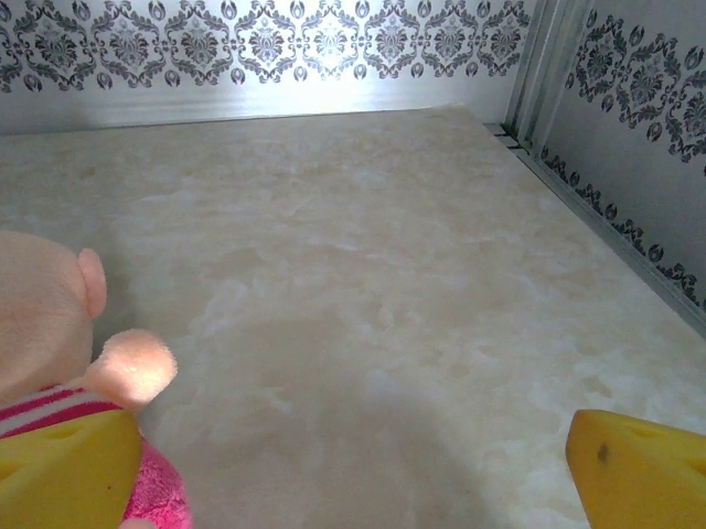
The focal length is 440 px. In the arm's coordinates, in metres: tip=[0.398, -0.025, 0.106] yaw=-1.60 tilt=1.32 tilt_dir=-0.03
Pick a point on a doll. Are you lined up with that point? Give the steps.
Doll: pixel (44, 320)
Spot straight below the gripper: below the picture
Error right in the picture ≈ -0.111 m
Error up in the picture ≈ 0.058 m
Picture right, in the arm's axes = (cos(yaw), sin(yaw)) = (cos(-1.60), sin(-1.60)) = (-0.029, -1.000)
Picture up, in the arm's axes = (-sin(yaw), cos(yaw)) = (1.000, -0.029)
Move = error right × picture right + error up × picture up = -0.111 × (-0.029, -1.000) + 0.058 × (1.000, -0.029) = (0.061, 0.109) m
New position = tip + move = (0.398, -0.025) + (0.061, 0.109) = (0.459, 0.084) m
Length of the move = √(0.061² + 0.109²) = 0.125 m
Lined up (within 0.02 m)? 0.125 ≥ 0.02, so no
